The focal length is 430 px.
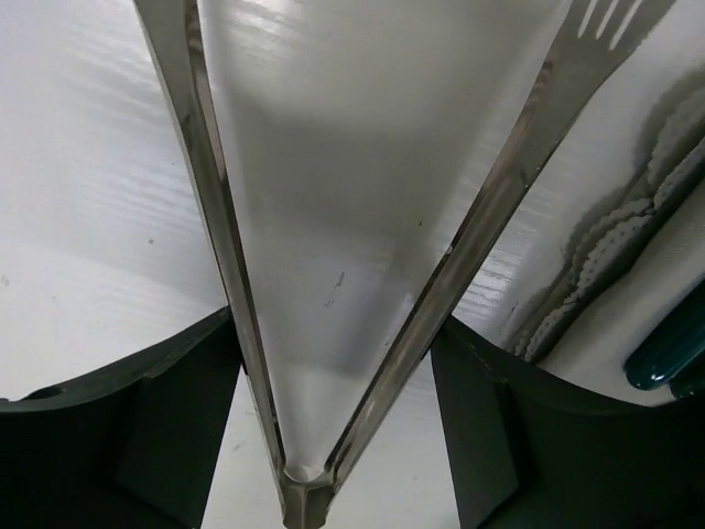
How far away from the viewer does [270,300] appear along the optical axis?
15.0 centimetres

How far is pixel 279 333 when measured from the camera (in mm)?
159

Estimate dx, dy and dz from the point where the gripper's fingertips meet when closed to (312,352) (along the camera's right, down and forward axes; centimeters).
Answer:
(-0.9, 1.5, 1.6)

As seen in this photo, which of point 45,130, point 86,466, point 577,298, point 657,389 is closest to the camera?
point 86,466

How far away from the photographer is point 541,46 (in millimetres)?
105

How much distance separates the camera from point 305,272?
144 millimetres

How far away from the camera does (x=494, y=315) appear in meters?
0.156

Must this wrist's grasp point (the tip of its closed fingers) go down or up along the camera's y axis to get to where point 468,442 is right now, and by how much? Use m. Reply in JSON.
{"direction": "down", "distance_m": 0.023}

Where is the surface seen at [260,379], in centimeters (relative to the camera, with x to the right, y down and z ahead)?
(-3.5, 4.3, 16.6)

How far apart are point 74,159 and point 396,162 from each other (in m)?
0.090

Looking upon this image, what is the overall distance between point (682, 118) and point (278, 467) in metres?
0.205

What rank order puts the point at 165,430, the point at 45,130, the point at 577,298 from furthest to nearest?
the point at 577,298 > the point at 45,130 > the point at 165,430

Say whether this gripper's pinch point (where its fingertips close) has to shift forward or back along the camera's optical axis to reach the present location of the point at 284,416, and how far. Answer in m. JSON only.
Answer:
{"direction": "forward", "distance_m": 0.038}

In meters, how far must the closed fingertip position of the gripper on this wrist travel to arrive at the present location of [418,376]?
0.049

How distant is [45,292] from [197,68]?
97 mm

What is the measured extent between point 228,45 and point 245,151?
0.027 m

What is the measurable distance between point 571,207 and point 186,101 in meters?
0.114

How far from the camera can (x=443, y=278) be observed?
14.3cm

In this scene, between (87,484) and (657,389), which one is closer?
(87,484)

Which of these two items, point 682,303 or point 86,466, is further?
point 682,303

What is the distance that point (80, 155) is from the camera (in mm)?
119

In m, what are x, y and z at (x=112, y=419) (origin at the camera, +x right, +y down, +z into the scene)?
(-0.039, 0.025, 0.070)

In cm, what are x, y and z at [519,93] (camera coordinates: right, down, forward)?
(4.3, -4.6, 11.2)

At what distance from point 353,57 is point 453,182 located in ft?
0.145

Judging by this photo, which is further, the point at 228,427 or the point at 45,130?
the point at 228,427

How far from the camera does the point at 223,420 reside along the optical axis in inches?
5.05

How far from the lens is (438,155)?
4.77 inches
